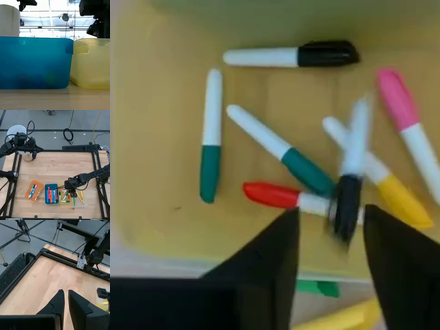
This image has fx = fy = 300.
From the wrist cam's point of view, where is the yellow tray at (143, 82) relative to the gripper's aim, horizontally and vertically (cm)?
left by 13 centimetres / up by 4 centimetres
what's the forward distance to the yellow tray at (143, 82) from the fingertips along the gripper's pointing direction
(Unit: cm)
12 centimetres
